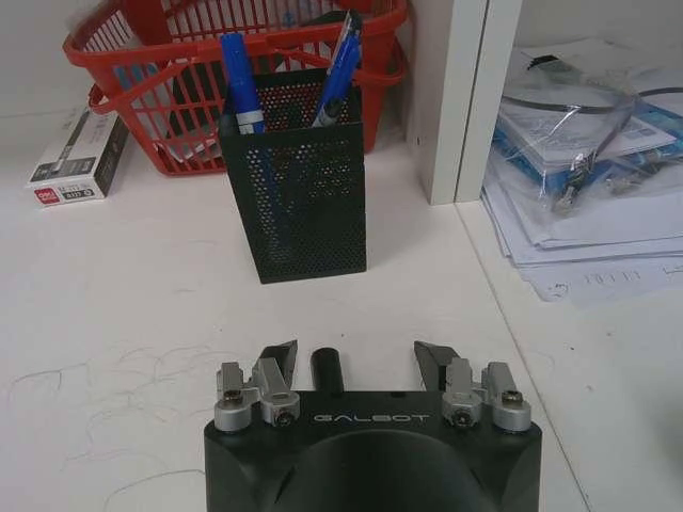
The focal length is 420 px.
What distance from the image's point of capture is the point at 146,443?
0.213 meters

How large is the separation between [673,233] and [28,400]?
409mm

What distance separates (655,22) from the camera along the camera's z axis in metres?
0.469

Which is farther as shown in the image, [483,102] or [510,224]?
[510,224]

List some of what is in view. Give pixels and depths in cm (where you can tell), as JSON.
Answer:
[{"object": "black mesh pen cup", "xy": [300, 181]}, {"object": "dark pen", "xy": [326, 369], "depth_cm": 21.9}]

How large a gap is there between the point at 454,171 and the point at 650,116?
0.179 metres

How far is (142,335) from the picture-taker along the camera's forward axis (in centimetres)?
25.9

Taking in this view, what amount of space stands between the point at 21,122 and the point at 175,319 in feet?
1.247

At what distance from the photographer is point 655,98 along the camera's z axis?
0.354m

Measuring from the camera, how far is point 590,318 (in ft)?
0.798

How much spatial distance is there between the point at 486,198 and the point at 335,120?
6.38 inches

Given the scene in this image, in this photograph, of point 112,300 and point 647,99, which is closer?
point 112,300

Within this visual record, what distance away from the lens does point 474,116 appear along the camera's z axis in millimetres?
269

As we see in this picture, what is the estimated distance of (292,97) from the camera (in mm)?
261

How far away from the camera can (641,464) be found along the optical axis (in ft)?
0.624

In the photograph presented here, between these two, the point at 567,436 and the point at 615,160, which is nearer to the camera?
the point at 567,436

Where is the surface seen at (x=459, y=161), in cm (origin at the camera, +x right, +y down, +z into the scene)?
(8.7, -6.8, 29.3)

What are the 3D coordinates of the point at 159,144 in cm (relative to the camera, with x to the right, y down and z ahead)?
(-14.5, -9.4, 34.1)
